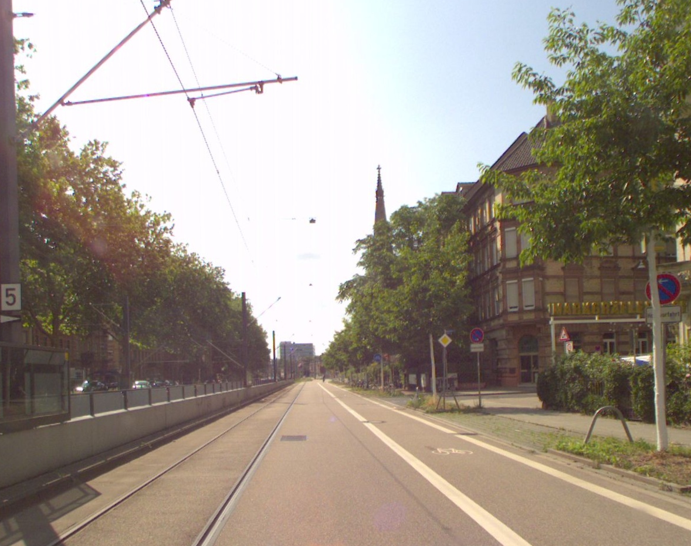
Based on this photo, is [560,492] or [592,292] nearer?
[560,492]

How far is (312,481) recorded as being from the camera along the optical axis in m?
7.89

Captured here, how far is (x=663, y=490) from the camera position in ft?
23.4

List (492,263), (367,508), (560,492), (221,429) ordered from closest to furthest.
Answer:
(367,508) < (560,492) < (221,429) < (492,263)

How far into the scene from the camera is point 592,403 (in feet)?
58.2

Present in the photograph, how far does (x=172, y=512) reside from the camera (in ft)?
19.7

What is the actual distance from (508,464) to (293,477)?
3765mm

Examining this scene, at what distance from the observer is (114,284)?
45.3m

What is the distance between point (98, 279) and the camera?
144 ft

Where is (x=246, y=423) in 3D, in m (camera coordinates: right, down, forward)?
(-3.33, 4.93, 18.33)

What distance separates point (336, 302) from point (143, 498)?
46683 mm

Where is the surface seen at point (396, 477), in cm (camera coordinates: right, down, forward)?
(77, 304, 828)

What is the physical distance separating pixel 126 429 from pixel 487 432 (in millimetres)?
8865

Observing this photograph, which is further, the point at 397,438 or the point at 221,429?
the point at 221,429

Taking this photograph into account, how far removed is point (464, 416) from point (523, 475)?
11740 millimetres

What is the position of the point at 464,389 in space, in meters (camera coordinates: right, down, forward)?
(8.70, 8.53, 41.91)

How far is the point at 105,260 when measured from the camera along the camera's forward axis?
4279cm

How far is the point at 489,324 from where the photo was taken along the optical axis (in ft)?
152

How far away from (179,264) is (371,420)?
62798mm

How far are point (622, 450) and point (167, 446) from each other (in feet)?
30.3

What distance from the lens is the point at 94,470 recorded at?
850 cm

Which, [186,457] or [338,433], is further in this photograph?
[338,433]

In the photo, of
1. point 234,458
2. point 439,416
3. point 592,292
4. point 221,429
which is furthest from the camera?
point 592,292
